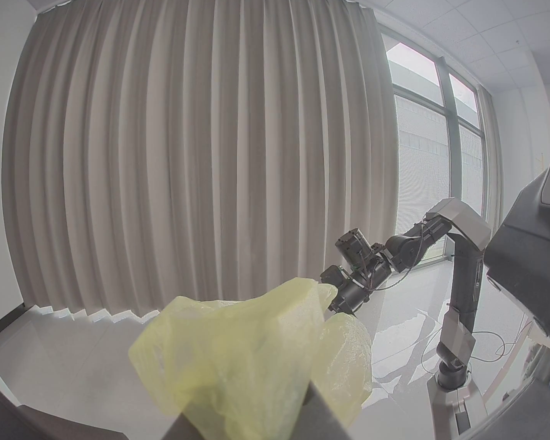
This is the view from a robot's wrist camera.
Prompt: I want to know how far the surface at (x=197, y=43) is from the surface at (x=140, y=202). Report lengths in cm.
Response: The segment joining the surface at (x=197, y=43) and the surface at (x=140, y=202) has a length of 118.6 centimeters.

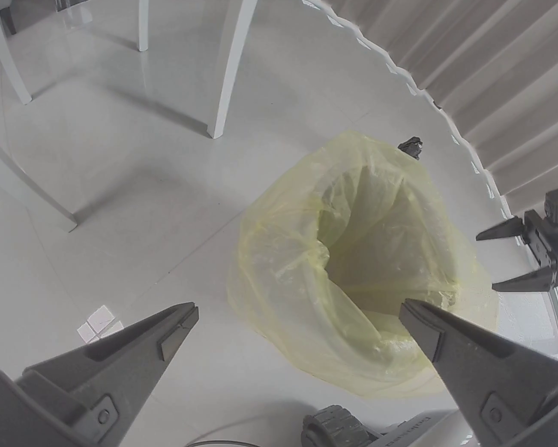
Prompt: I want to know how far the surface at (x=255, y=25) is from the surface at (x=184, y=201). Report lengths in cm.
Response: The segment joining the surface at (x=255, y=25) and the surface at (x=184, y=201) has a length of 76.8 centimeters.

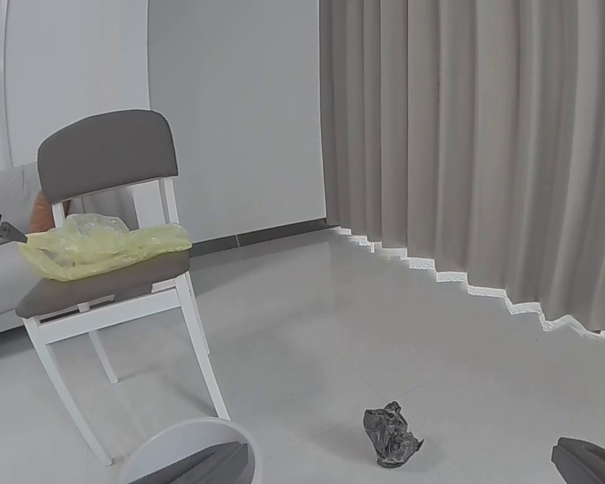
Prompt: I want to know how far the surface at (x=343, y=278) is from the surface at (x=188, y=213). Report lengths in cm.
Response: The segment joining the surface at (x=343, y=278) and the surface at (x=188, y=213) has a length of 119.5 centimeters.

